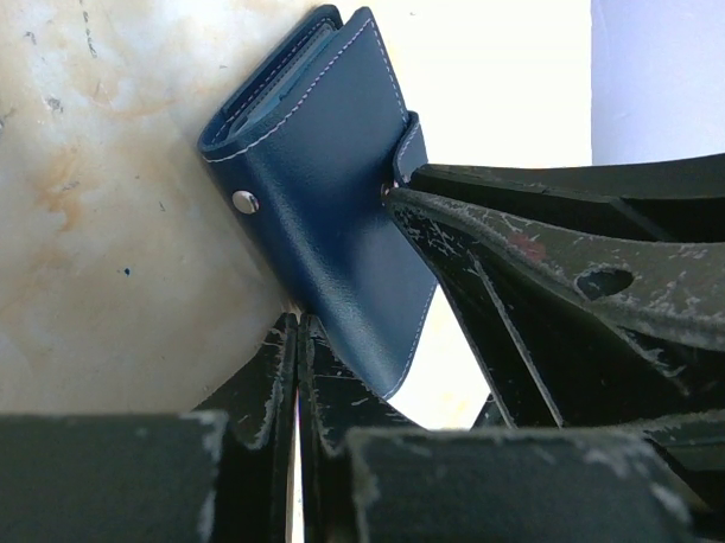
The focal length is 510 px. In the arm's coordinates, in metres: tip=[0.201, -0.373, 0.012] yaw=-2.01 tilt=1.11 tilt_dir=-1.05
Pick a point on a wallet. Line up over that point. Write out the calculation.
Wallet: at (313, 145)
Spot straight below the gripper: (295, 324)
Gap right in the image ≈ -0.010 m (measured in the arm's xy plane; from this camera angle, the point appears right of the landing spot)
Gap up in the image ≈ 0.049 m
Image right, in the arm's axes = (cos(yaw), sin(yaw)) = (cos(-2.01), sin(-2.01)) = (-0.425, -0.905)
Image up, in the arm's axes = (-sin(yaw), cos(yaw)) = (0.905, -0.425)
Move = gap right * image right + gap up * image up = -0.010 * (-0.425, -0.905) + 0.049 * (0.905, -0.425) = (0.049, -0.012) m
New position = tip + move = (0.201, -0.373) + (0.049, -0.012) = (0.250, -0.385) m
Length of the move = sqrt(0.049^2 + (-0.012)^2) = 0.050 m
Lined up already (within 0.02 m)? 0.050 >= 0.02, so no
